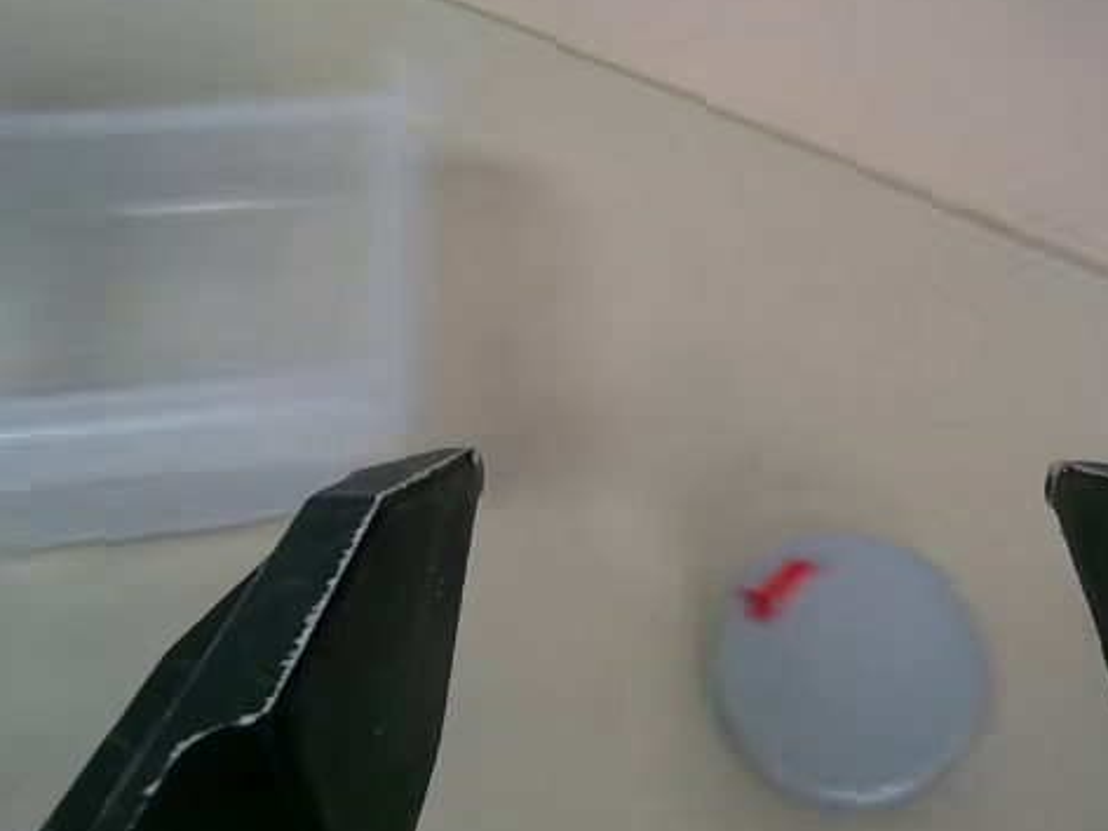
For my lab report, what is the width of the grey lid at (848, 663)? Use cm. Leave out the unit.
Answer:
4.8
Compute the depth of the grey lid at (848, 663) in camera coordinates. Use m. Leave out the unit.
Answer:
0.158
